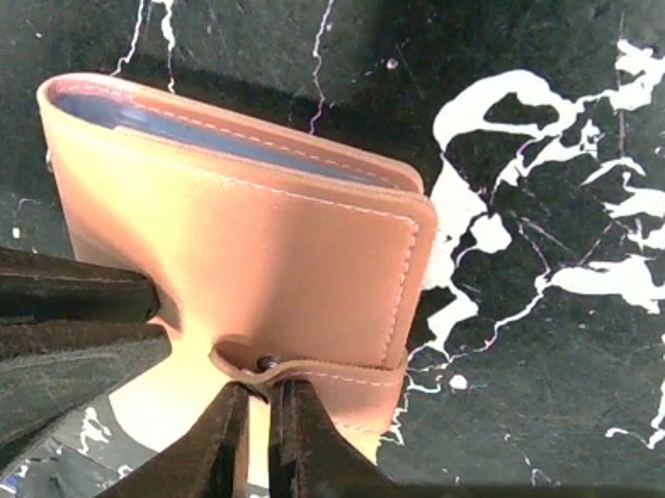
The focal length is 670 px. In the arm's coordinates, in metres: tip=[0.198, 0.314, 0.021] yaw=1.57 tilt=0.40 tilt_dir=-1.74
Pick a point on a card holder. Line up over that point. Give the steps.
Card holder: pixel (283, 240)
Spot straight below the gripper: (264, 389)
Offset right in the picture ~ 0.004 m
Offset up in the picture ~ 0.042 m
Picture right, in the arm's axes = (cos(yaw), sin(yaw)) = (cos(1.57), sin(1.57)) = (0.001, 1.000)
Picture up, in the arm's axes = (-sin(yaw), cos(yaw)) = (-1.000, 0.001)
Move = offset right * picture right + offset up * picture up = 0.004 * (0.001, 1.000) + 0.042 * (-1.000, 0.001) = (-0.042, 0.004) m
Target = tip + move = (0.198, 0.314) + (-0.042, 0.004) = (0.156, 0.318) m
Length of the move = sqrt((-0.042)**2 + 0.004**2) = 0.042 m
Already lined up (within 0.02 m)? 0.042 >= 0.02, so no
